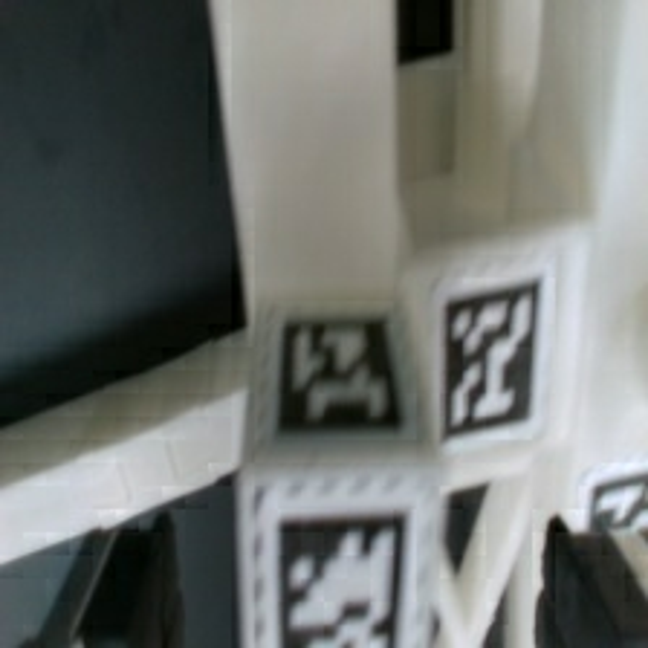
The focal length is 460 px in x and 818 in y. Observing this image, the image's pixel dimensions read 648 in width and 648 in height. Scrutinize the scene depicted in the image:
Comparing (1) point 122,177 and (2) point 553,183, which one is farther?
(1) point 122,177

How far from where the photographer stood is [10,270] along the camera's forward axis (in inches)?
7.55

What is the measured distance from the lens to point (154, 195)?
0.613ft

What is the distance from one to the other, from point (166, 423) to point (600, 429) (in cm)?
15.0

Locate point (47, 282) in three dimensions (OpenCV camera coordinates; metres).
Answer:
(-0.119, -0.009, 0.194)

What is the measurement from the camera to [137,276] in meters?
0.195

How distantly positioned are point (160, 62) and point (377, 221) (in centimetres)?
12.0

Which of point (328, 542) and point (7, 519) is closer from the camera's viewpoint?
point (328, 542)

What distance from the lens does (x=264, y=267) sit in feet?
0.295

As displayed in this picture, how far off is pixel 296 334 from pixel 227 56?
1.21 inches

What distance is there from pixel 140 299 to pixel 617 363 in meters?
0.175

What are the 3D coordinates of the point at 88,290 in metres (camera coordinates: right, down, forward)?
(-0.103, -0.007, 0.196)

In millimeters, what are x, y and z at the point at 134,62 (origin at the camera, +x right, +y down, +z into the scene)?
(-73, -54, 173)

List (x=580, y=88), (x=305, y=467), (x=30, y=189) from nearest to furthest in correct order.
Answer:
(x=305, y=467)
(x=580, y=88)
(x=30, y=189)

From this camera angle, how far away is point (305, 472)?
69mm

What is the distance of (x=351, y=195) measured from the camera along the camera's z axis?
0.087m

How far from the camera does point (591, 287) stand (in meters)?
0.095

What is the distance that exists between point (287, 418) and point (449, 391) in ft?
0.140

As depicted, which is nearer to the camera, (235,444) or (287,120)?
(287,120)

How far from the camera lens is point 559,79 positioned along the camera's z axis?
0.097 meters

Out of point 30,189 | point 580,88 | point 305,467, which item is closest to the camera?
point 305,467

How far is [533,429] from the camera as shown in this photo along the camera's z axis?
10.6 cm

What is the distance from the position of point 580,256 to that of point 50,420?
0.689 ft
